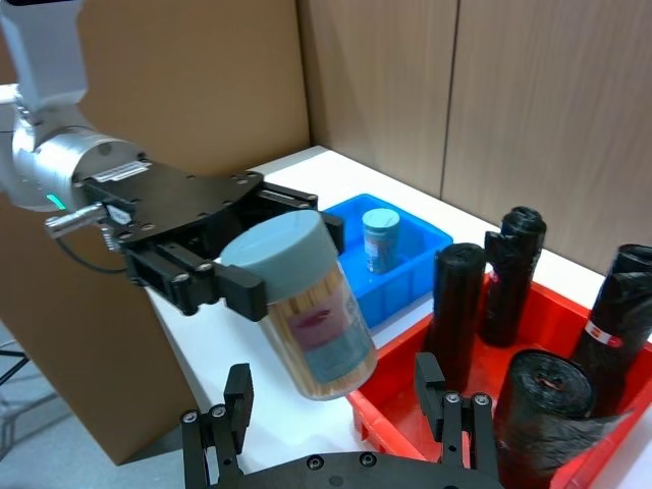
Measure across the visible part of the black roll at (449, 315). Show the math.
Real size: about 3.5 cm
Edges: (434, 313), (475, 319)
Apparent size = sqrt((475 - 434)^2 + (319 - 313)^2) = 41 px
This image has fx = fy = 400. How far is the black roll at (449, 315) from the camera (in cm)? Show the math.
Distance = focal length * real size / apparent size = 400 * 3.5 / 41 = 34.1 cm
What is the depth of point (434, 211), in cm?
69.8
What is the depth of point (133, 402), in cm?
96.9
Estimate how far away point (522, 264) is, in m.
0.381
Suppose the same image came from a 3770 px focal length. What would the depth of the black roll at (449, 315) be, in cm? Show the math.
Distance = focal length * real size / apparent size = 3770 * 3.5 / 41 = 321.8 cm
